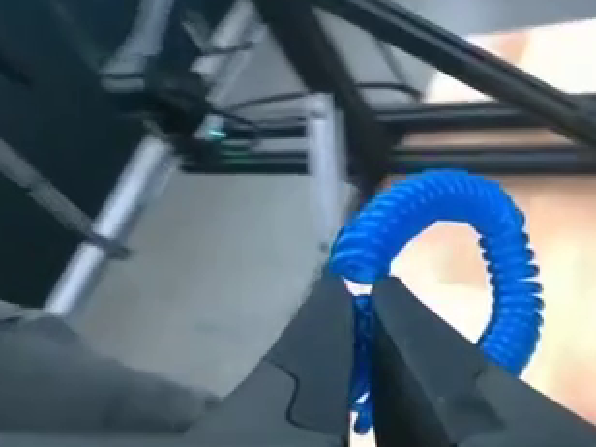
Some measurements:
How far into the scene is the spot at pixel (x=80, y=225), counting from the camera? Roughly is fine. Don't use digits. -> two hundred eighty-nine centimetres
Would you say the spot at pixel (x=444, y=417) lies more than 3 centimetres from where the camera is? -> yes
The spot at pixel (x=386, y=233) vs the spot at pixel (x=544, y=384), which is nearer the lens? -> the spot at pixel (x=386, y=233)
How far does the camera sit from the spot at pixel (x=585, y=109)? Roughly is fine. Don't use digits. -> forty-seven centimetres
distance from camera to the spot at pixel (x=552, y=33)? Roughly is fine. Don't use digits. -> sixty-three centimetres
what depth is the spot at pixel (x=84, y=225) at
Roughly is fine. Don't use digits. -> two hundred ninety centimetres
